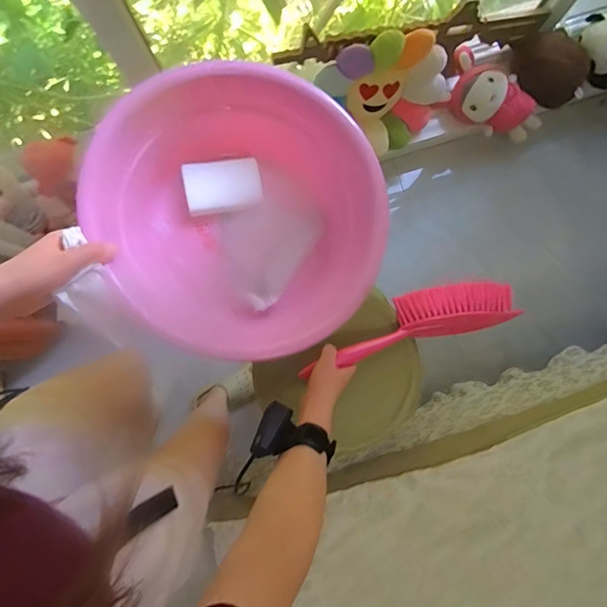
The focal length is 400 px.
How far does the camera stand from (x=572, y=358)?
45.04 inches

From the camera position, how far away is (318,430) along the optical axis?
1.698 ft

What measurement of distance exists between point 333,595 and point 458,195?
5.961ft

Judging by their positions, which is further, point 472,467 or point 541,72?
point 541,72

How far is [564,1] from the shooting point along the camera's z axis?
3.649 feet

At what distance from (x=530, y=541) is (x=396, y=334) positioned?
1.719ft

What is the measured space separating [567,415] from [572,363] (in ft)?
1.253

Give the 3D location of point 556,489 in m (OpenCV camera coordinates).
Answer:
(0.515, 0.378, 0.807)

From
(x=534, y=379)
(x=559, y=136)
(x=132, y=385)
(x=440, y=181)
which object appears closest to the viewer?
(x=132, y=385)

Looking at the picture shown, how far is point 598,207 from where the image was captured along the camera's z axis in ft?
5.698

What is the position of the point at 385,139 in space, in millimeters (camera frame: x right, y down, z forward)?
(244, -486, 1174)

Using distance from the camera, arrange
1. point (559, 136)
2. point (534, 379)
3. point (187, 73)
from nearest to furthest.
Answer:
point (187, 73)
point (534, 379)
point (559, 136)

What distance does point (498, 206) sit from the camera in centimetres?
192.8

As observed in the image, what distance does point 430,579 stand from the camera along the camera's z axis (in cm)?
76.7

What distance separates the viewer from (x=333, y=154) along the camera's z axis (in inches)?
21.72

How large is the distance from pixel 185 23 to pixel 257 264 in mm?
1139

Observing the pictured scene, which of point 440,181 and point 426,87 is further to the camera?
point 440,181

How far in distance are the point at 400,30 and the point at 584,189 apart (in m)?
1.293

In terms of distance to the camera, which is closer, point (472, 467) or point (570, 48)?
point (472, 467)

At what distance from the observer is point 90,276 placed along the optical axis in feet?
1.366

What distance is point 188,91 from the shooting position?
47.6 centimetres

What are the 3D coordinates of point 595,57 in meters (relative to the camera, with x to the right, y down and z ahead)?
(0.882, -0.742, 1.196)

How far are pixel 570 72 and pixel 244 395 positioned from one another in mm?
1364
